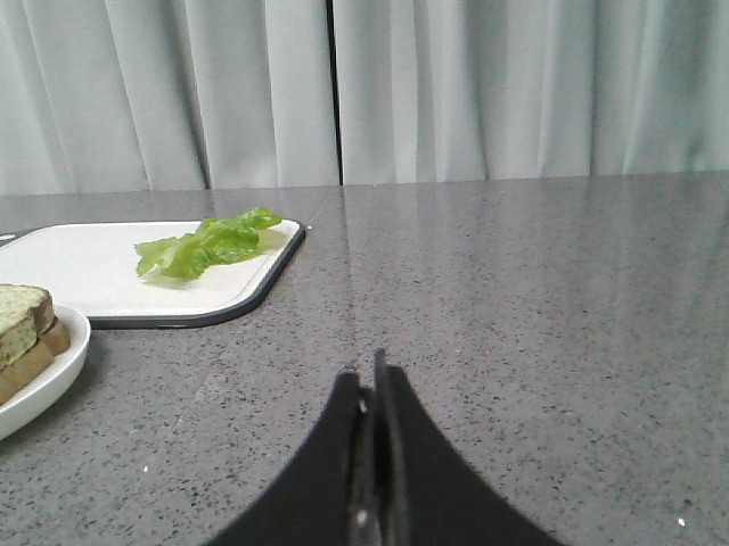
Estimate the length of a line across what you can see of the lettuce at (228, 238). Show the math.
Actual size ≈ 14.4 cm
Opposite edges: (136, 272), (282, 219)
Apparent size = √((282 - 136)² + (272 - 219)²) = 155 px
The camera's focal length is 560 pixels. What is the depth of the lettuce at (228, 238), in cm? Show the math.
Depth = focal length · actual size / apparent size = 560 · 14.4 / 155 = 52.0 cm
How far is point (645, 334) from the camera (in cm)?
34.8
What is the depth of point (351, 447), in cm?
8.3
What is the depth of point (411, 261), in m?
0.490
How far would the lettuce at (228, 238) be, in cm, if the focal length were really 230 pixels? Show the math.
Depth = focal length · actual size / apparent size = 230 · 14.4 / 155 = 21.4 cm
